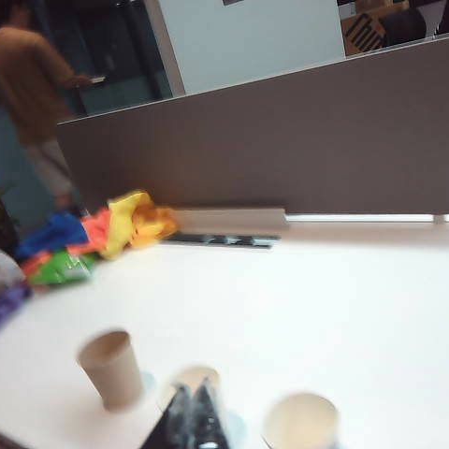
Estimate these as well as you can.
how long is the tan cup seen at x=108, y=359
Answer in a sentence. Along its longest axis, the tan cup seen at x=108, y=359 measures 0.10 m.
